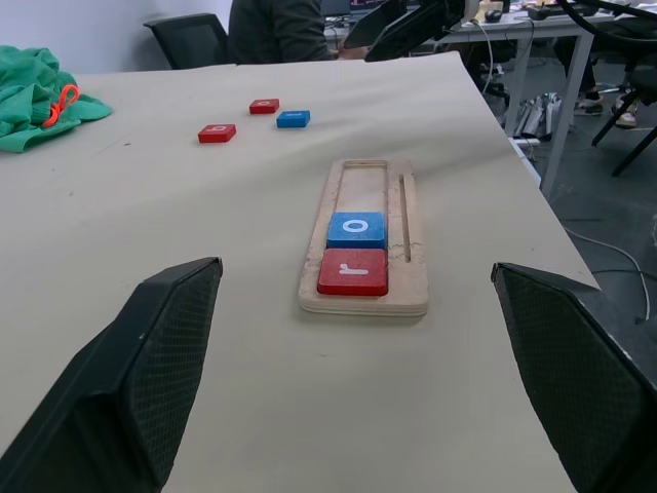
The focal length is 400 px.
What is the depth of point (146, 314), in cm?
6.6
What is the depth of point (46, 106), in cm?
45.4
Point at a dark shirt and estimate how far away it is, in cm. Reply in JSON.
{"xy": [270, 31], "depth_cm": 99.2}
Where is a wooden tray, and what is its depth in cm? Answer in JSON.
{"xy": [363, 185], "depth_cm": 27.6}
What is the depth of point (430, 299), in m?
0.192
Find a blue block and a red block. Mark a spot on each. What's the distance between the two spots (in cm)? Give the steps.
Blue block: pixel (352, 230), depth ≈ 21.7 cm
Red block: pixel (352, 271), depth ≈ 19.0 cm
Difference in the image plane ≈ 2.1 cm
Depth difference = 21.7 - 19.0 = 2.7 cm
Straight-line distance = √(difference in the image plane² + depth difference²) = √(2.1² + 2.7²) = 3.4 cm
